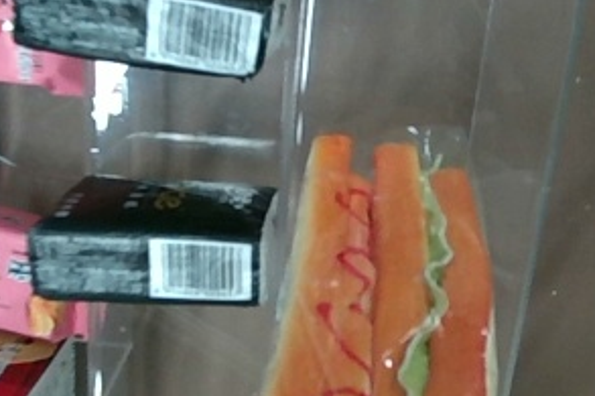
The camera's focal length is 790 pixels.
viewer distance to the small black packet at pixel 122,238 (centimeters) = 24.3
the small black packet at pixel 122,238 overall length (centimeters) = 7.2
